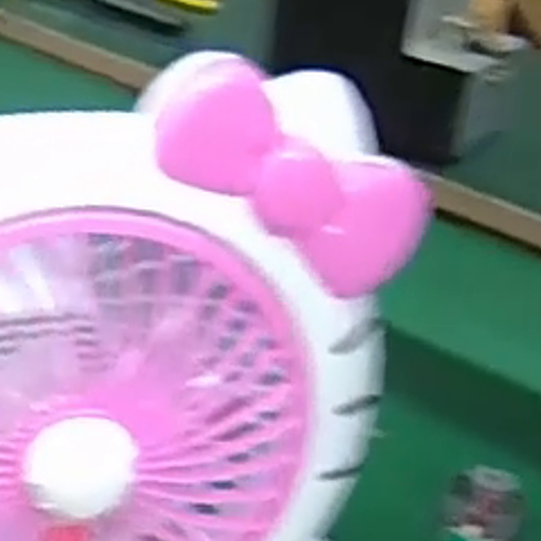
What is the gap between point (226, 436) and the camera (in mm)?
495

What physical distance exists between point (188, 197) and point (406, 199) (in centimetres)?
9.5

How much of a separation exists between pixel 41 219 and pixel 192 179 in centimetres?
5.3

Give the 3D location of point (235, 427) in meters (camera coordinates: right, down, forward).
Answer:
(-0.013, 0.060, 0.494)

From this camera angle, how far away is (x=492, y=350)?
1.046 metres

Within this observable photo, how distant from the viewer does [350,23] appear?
1063mm

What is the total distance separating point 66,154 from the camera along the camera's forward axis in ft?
1.439

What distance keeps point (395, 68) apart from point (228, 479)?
638 mm

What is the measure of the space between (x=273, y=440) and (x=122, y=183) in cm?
12.6

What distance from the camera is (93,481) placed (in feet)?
1.465

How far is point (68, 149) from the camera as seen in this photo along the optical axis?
1.442 ft

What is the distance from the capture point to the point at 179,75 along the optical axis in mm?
455

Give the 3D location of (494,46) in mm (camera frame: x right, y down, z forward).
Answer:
(182, -183, 1069)

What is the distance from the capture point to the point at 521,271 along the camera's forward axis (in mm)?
1024

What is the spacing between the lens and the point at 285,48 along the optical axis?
3.610 feet

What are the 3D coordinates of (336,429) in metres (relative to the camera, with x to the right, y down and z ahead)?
(0.027, 0.064, 0.524)
